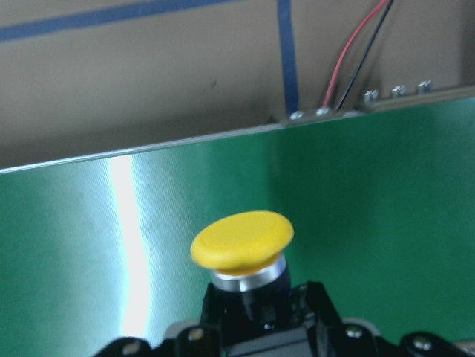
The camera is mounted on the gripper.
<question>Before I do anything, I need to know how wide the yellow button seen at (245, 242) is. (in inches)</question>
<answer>1.8 in.</answer>
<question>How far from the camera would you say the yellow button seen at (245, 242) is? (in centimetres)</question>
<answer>14.3 cm.</answer>
